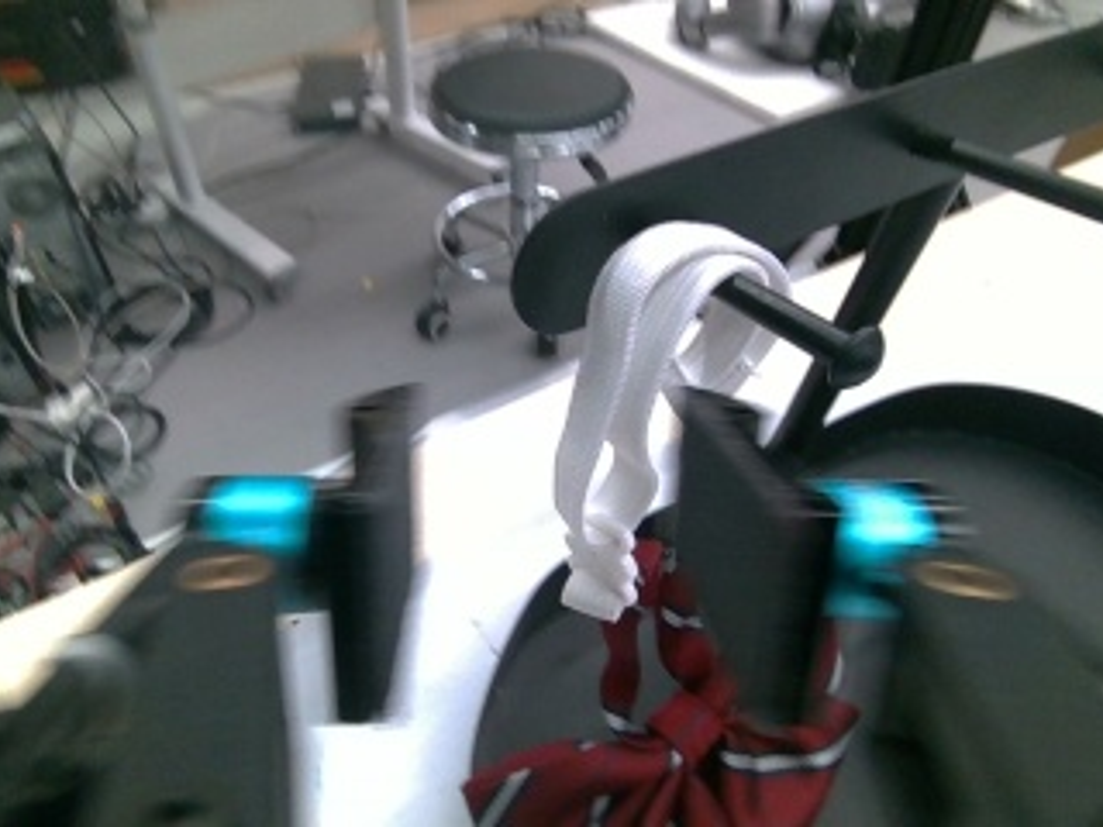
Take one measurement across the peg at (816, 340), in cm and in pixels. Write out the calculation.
Physical size ≈ 2.3 cm
Opposite edges: (717, 299), (876, 365)
Size in the image = √((876 − 717)² + (365 − 299)²) = 172 px
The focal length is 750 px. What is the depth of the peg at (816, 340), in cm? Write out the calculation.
Depth = focal length × physical size ÷ size in the image = 750 × 2.3 ÷ 172 = 10.0 cm
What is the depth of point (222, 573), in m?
0.067
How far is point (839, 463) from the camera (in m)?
0.319
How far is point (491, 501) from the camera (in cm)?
31.6
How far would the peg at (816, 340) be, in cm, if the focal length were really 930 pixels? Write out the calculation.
Depth = focal length × physical size ÷ size in the image = 930 × 2.3 ÷ 172 = 12.4 cm
